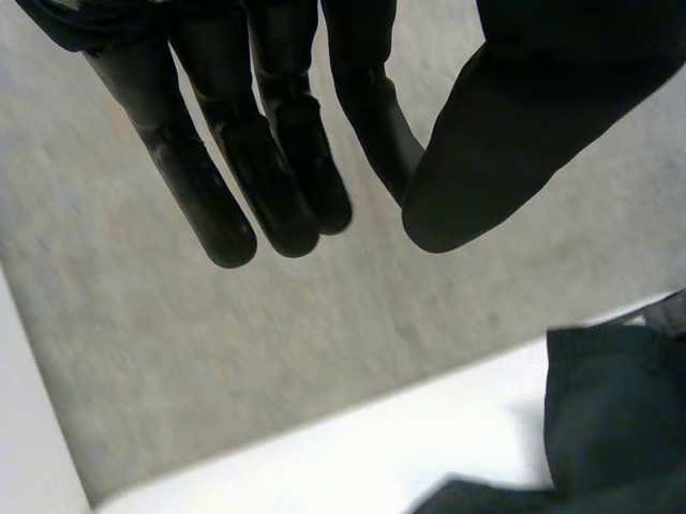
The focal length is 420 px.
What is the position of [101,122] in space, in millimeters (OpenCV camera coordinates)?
(-370, -211, 636)

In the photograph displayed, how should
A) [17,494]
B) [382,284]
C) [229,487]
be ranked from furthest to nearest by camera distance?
1. [382,284]
2. [229,487]
3. [17,494]

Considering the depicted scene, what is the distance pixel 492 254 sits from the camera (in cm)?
81.2

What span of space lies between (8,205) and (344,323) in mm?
553

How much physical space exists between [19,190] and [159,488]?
20.07 inches

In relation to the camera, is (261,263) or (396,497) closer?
(396,497)

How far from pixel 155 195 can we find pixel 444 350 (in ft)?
1.898

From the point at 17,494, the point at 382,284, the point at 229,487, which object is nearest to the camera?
the point at 17,494

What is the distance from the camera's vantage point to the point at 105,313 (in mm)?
660

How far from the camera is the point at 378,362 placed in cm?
77.4

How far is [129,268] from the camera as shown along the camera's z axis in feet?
2.175

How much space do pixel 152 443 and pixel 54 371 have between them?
193 mm

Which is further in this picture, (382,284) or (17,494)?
(382,284)

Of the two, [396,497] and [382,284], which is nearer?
[396,497]

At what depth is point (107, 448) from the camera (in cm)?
67.6

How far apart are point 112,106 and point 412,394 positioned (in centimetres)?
68.9

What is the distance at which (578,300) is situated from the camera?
0.867 m

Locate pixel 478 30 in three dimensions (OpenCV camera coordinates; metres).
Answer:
(0.250, -0.428, 0.774)

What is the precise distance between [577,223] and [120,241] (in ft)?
2.787

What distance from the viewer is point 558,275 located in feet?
2.792

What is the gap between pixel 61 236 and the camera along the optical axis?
25.10 inches

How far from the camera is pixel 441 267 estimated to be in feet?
2.587

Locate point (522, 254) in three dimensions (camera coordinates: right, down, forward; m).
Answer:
(0.352, -0.012, 0.827)
